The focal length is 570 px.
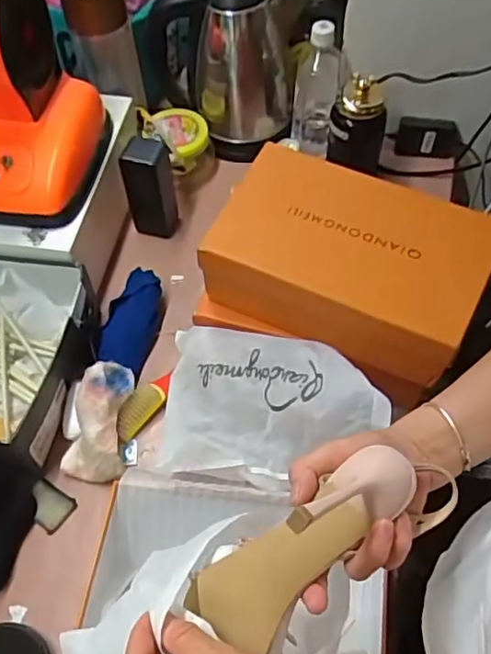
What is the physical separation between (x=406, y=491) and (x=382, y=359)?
0.907ft

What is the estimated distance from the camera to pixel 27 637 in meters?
0.55

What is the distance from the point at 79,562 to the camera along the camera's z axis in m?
0.60

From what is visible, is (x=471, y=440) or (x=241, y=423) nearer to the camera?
(x=471, y=440)

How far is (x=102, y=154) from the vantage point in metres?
0.81

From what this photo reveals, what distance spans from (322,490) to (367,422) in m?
0.18

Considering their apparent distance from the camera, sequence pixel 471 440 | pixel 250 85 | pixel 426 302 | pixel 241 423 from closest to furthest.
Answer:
pixel 471 440 → pixel 426 302 → pixel 241 423 → pixel 250 85

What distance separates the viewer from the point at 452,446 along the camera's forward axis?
40.7cm

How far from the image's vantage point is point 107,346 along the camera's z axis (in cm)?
74.7

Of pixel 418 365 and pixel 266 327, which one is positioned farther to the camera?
pixel 266 327

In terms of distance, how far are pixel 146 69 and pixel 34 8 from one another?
23.4 cm

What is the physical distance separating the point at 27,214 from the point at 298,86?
444mm

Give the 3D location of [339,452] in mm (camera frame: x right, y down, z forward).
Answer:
(67, 90, 388)

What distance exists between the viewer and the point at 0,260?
2.438 ft

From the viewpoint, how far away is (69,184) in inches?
29.34

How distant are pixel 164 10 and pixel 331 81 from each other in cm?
25.4

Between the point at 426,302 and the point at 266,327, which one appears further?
the point at 266,327

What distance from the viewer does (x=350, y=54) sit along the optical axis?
0.89 m

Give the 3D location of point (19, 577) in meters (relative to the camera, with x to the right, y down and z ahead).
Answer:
(-0.250, 0.279, 0.589)

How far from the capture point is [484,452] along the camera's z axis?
413mm

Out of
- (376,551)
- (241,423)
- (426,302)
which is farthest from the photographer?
(241,423)

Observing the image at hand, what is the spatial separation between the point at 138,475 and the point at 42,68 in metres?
0.53

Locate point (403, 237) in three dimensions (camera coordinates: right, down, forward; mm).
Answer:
(164, -85, 615)
